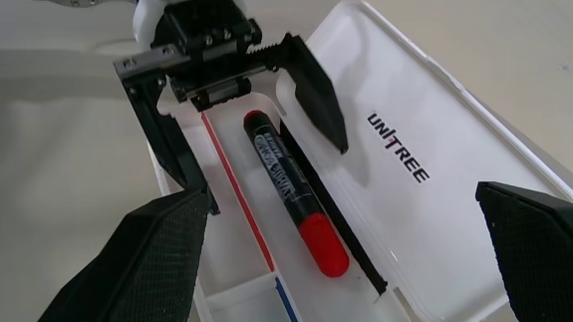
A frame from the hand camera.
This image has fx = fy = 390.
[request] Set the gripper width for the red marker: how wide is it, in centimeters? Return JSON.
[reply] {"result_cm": 1.8}
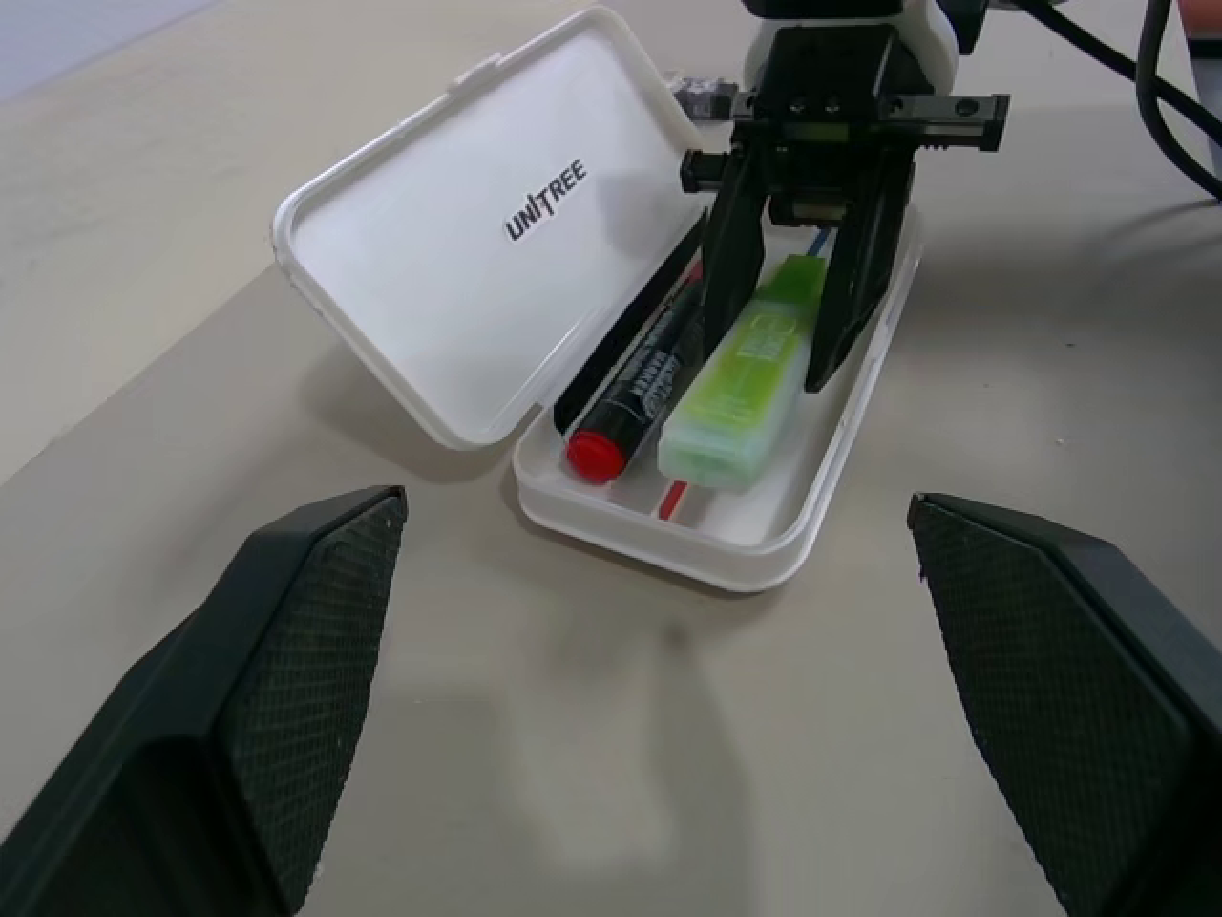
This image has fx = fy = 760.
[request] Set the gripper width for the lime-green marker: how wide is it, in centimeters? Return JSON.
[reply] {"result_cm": 2.7}
